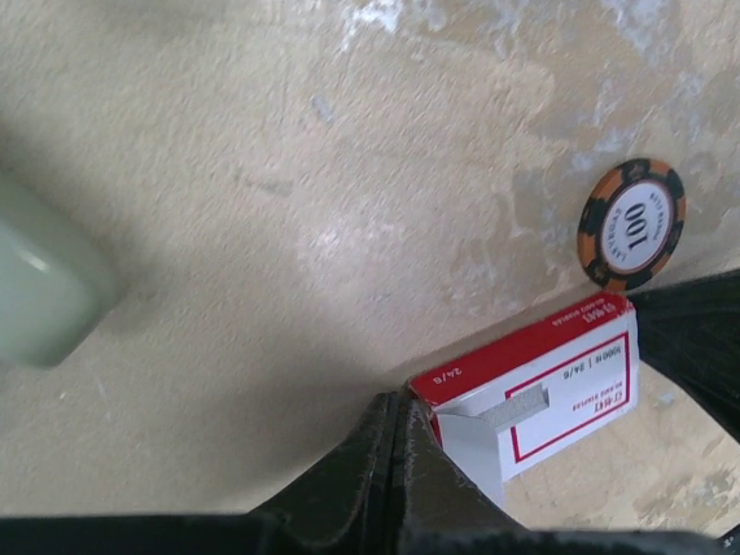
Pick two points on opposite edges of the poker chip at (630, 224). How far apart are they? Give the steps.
Actual span ≈ 3.9 cm
Edges: (600, 286), (662, 162)
Apparent span = sqrt((662 - 600)^2 + (286 - 162)^2) = 139 px
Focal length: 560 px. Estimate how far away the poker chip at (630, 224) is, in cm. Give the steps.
Depth = focal length * actual span / apparent span = 560 * 3.9 / 139 = 15.7 cm
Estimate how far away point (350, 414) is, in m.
0.147
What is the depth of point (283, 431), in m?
0.140
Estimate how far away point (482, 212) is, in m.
0.142
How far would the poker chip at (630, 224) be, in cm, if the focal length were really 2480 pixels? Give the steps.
Depth = focal length * actual span / apparent span = 2480 * 3.9 / 139 = 69.6 cm
